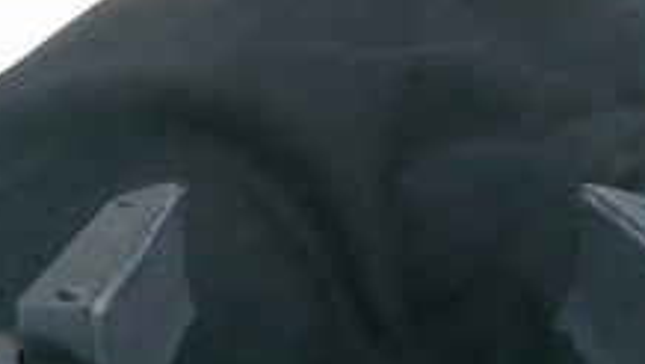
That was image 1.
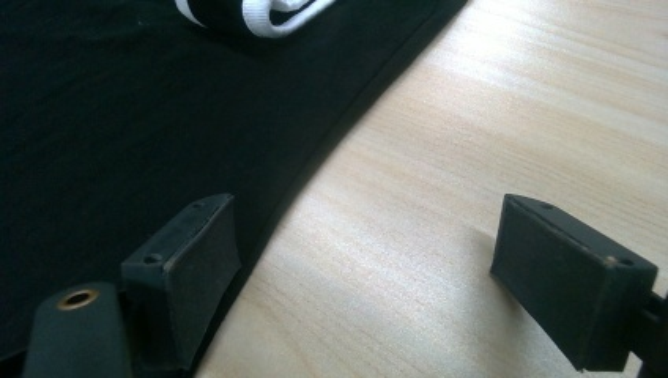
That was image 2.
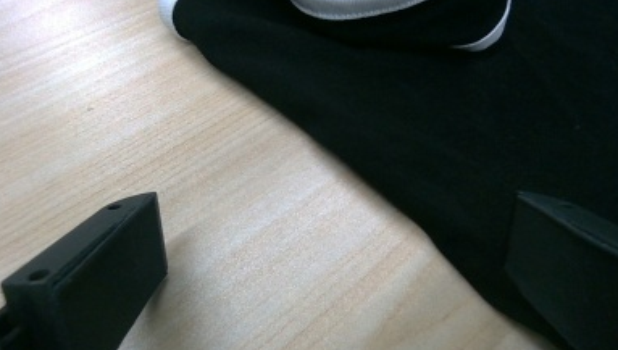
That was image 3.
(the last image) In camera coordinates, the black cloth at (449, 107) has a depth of 12.8 centimeters.
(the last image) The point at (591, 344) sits 6.5 centimeters from the camera.
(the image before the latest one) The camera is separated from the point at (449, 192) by 12.3 centimeters.
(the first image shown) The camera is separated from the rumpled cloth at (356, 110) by 18.2 centimeters.
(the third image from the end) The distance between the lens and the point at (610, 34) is 19.7 centimeters.
